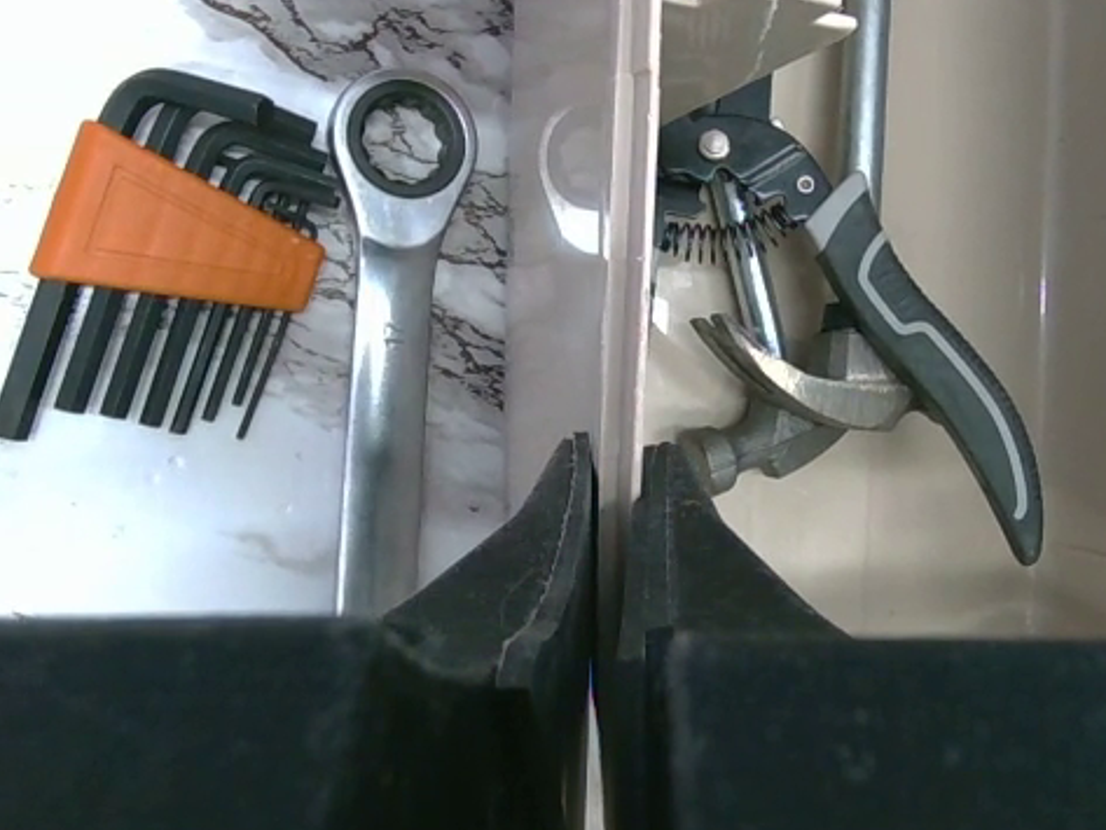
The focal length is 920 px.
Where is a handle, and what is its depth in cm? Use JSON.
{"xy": [910, 335], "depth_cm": 22.2}
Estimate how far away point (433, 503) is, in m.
0.217
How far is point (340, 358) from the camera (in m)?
0.206
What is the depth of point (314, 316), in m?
0.203
